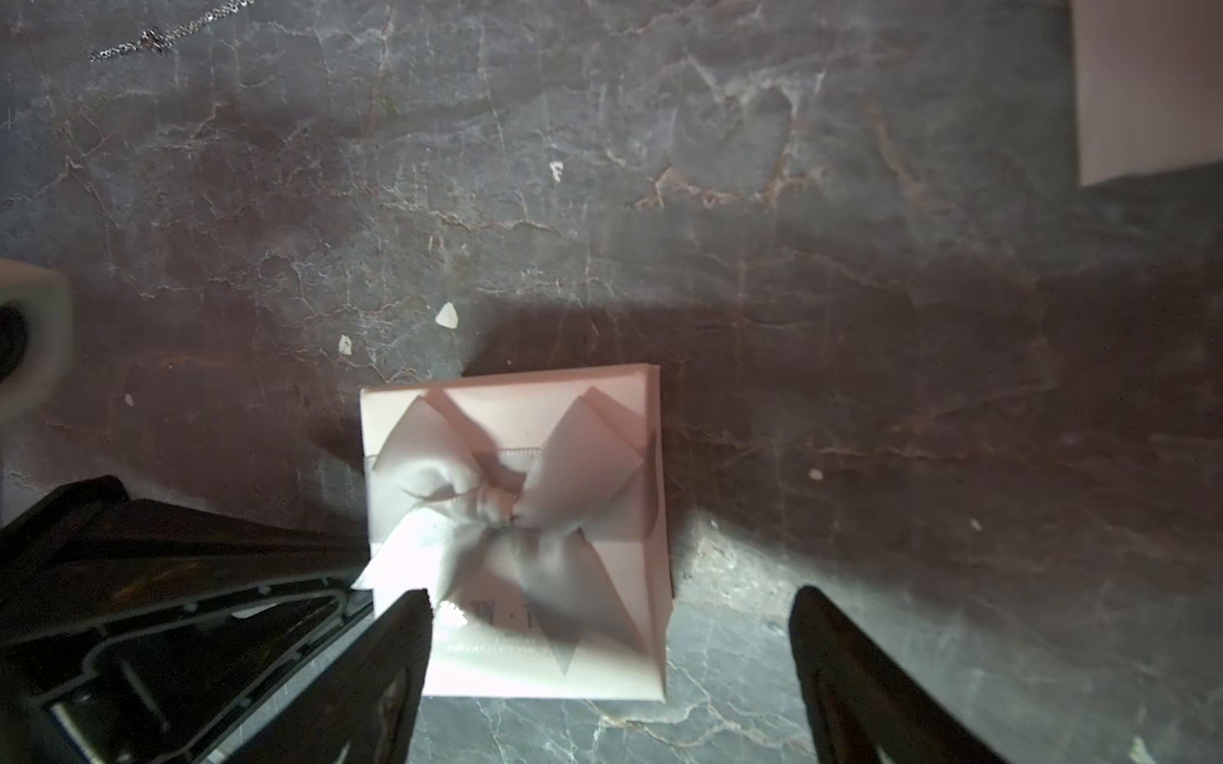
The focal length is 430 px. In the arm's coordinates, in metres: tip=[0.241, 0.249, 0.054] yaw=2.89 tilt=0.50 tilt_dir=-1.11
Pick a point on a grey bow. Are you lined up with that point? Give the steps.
Grey bow: pixel (524, 526)
Going straight down, the gripper lands at: (613, 605)
Error right in the image: about -0.021 m
Error up in the image: about 0.016 m
Image right, in the arm's axes = (cos(yaw), sin(yaw)) = (cos(2.89), sin(2.89)) = (-0.969, 0.249)
Image up, in the arm's axes = (-sin(yaw), cos(yaw)) = (-0.249, -0.969)
Move = error right * image right + error up * image up = -0.021 * (-0.969, 0.249) + 0.016 * (-0.249, -0.969) = (0.016, -0.021) m
Goal = tip + move = (0.241, 0.249) + (0.016, -0.021) = (0.257, 0.228) m
Distance to move = sqrt(0.016^2 + (-0.021)^2) = 0.026 m
Lined up (within 0.02 m)? 0.026 >= 0.02, so no
